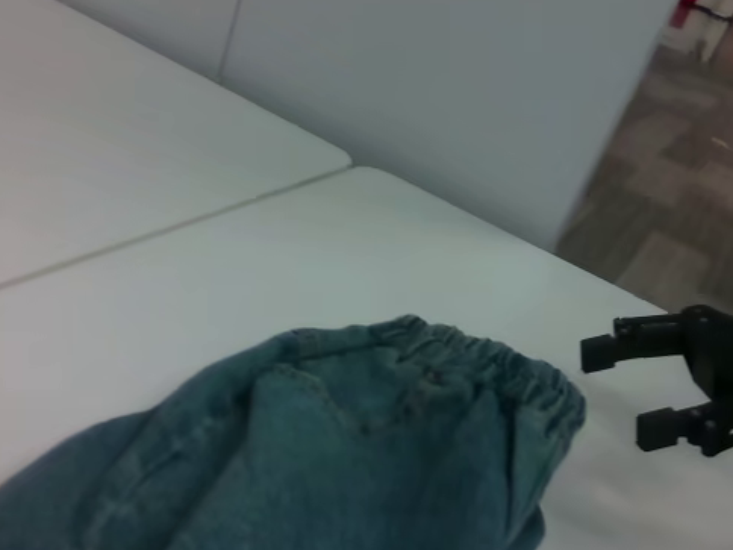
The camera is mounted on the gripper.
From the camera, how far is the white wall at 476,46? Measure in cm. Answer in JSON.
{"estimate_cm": 83.3}
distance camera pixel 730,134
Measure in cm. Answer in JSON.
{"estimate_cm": 470.5}
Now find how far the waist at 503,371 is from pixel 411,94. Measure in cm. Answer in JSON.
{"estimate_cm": 41.7}
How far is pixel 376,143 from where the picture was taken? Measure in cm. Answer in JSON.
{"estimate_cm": 90.4}
